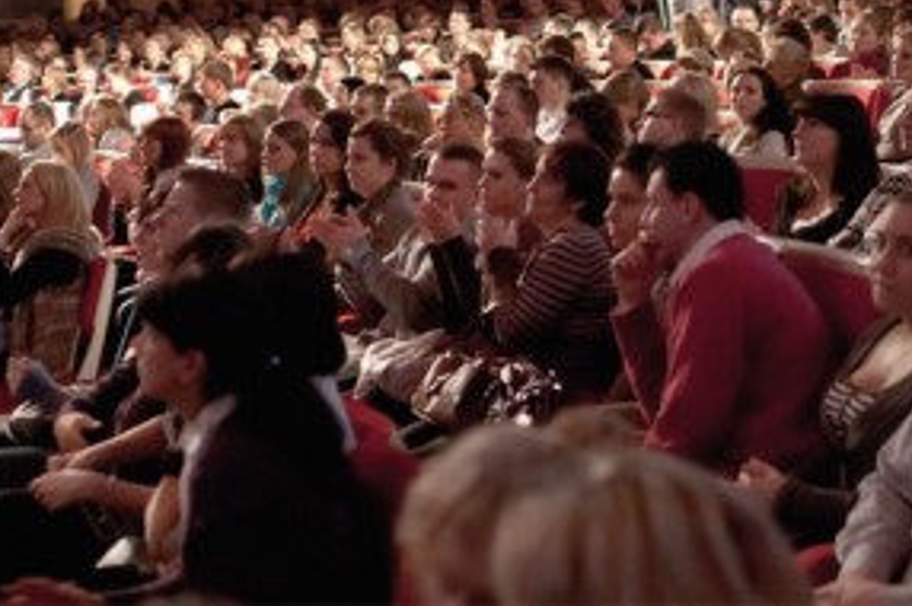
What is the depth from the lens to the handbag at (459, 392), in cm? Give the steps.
Edge pixels: (414, 394), (489, 394)
Physical span across the line of sight ~ 15.7 cm
Span in pixels = 489 - 414 = 75 px
Focal length ~ 1930 px
Distance from the camera = focal length * physical span / span in pixels = 1930 * 15.7 / 75 = 404.0 cm
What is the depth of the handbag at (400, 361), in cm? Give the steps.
Edge pixels: (355, 393), (445, 333)
Physical span across the line of sight ~ 25.2 cm
Span in pixels = sqrt((445 - 355)**2 + (393 - 333)**2) = 108 px
Distance from the camera = focal length * physical span / span in pixels = 1930 * 25.2 / 108 = 450.3 cm
